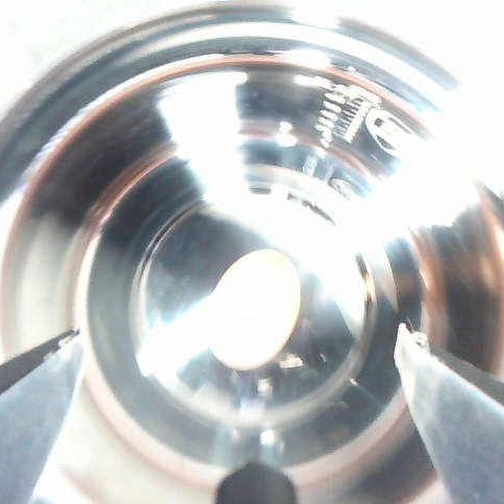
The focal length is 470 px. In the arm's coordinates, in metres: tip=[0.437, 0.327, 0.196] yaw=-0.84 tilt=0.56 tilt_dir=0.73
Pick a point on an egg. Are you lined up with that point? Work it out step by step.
Egg: at (257, 308)
Where the gripper would land: (247, 342)
Gap right in the picture ≈ 0.006 m
Gap up in the picture ≈ 0.020 m
Picture right, in the arm's axes = (cos(yaw), sin(yaw)) = (cos(-0.84), sin(-0.84)) = (0.667, -0.745)
Picture up, in the arm's axes = (-sin(yaw), cos(yaw)) = (0.745, 0.667)
Move = gap right * picture right + gap up * picture up = 0.006 * (0.667, -0.745) + 0.020 * (0.745, 0.667) = (0.019, 0.009) m
Target = tip + move = (0.437, 0.327) + (0.019, 0.009) = (0.456, 0.336) m
Length of the move = sqrt(0.019^2 + 0.009^2) = 0.021 m
Lined up (within 0.02 m)? 0.021 >= 0.02, so no
